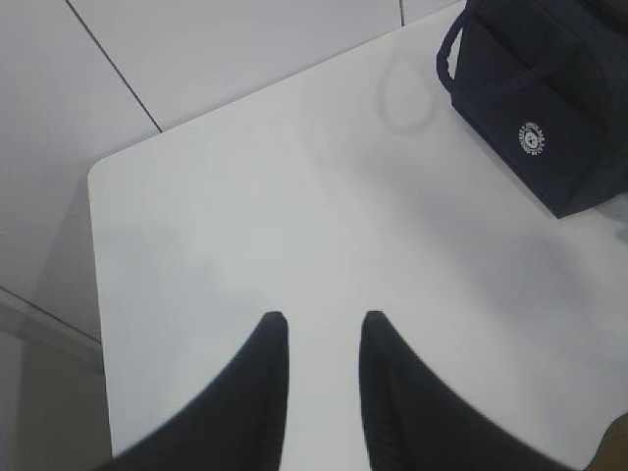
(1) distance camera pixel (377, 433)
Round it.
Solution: 9cm
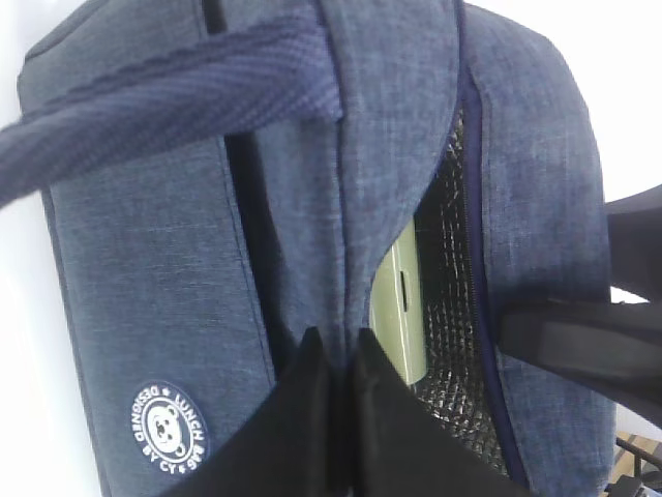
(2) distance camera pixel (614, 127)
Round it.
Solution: 63cm
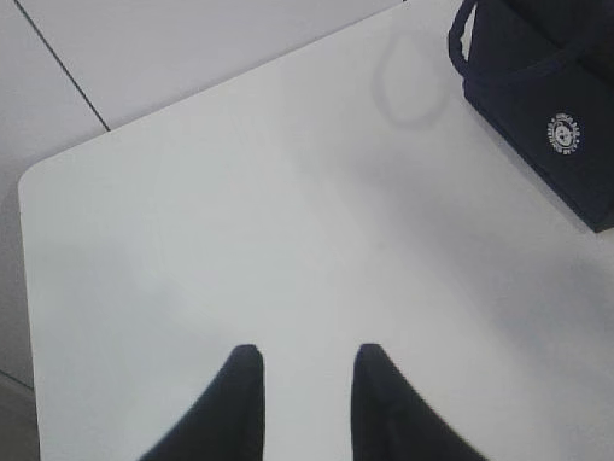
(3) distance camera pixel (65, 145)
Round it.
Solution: 73cm
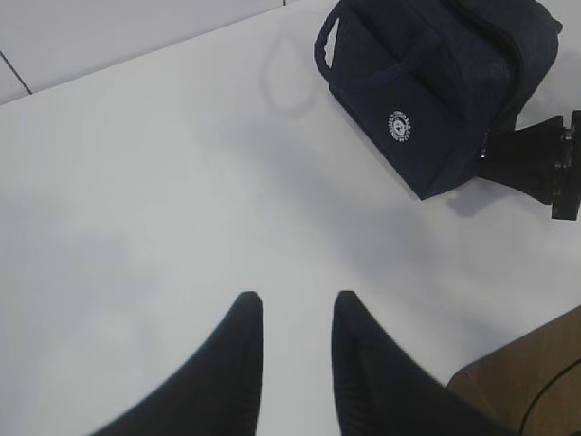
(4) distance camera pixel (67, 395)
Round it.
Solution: 48cm
